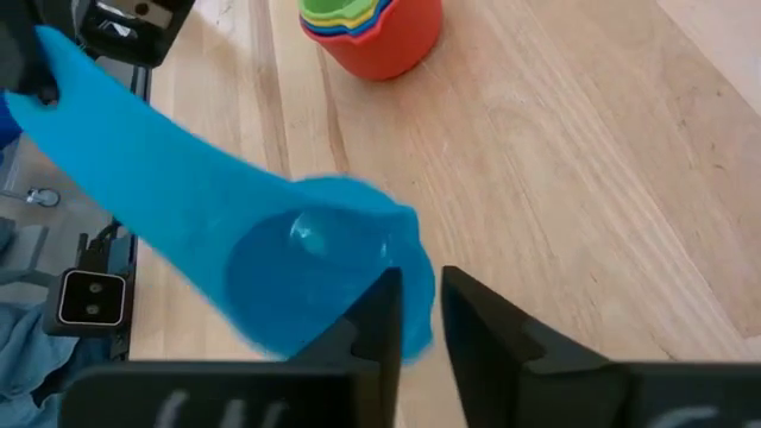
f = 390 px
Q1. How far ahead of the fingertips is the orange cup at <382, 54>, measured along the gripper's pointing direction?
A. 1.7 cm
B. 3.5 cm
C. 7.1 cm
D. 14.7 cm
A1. D

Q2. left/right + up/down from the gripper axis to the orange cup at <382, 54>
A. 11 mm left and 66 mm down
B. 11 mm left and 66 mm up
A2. B

